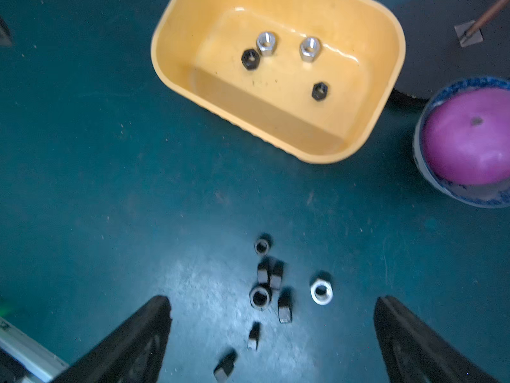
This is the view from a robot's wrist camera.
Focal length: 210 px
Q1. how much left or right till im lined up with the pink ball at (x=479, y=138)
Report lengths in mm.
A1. right 180

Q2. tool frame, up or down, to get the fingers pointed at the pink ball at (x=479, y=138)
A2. up

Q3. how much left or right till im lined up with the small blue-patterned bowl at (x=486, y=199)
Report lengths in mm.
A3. right 207

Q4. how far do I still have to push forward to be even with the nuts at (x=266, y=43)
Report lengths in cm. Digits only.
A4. 27.6

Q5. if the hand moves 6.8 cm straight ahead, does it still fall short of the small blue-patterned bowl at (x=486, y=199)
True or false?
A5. True

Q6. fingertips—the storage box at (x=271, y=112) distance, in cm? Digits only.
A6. 23.5

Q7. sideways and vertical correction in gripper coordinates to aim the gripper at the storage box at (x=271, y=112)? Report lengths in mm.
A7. right 2 and up 44

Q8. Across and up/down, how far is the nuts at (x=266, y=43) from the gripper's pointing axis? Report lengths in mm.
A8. left 4 and up 120

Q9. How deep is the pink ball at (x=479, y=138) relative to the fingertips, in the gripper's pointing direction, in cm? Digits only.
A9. 12.1

